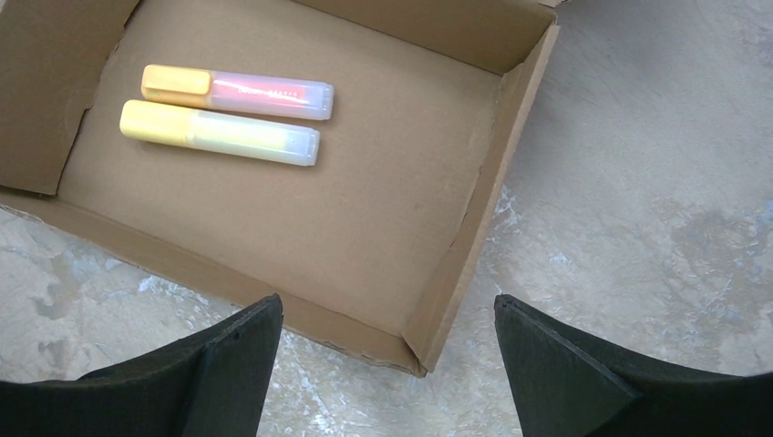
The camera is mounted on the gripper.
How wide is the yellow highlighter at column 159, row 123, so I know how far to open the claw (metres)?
Roughly 0.023 metres.

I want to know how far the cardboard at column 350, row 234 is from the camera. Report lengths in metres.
Roughly 0.244 metres.

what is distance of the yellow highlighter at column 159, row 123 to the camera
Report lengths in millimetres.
I'd estimate 233 millimetres.

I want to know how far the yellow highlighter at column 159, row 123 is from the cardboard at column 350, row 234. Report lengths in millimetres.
Around 131 millimetres.

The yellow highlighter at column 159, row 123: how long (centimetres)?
Looks like 11.7 centimetres.

